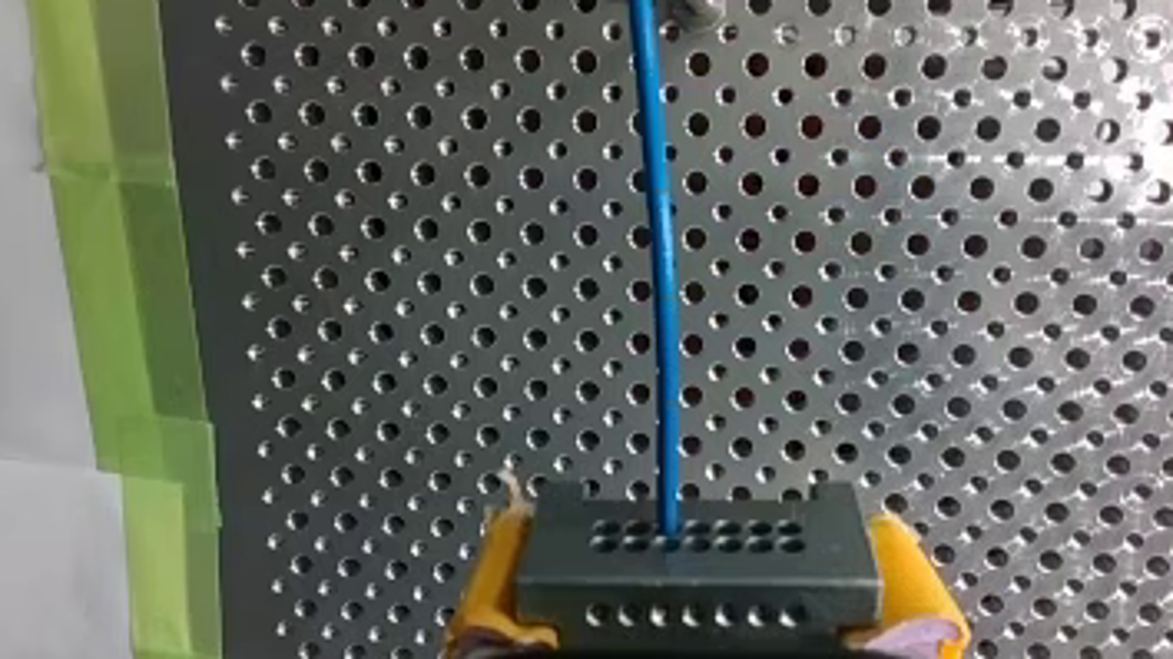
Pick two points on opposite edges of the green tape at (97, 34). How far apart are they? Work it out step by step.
Actual span ~ 4.9 cm
Edge pixels: (83, 379), (198, 365)
Span in the image = sqrt((198 - 83)**2 + (379 - 365)**2) = 116 px
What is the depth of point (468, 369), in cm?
38.5
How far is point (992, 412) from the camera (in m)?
0.373
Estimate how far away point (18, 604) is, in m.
0.437
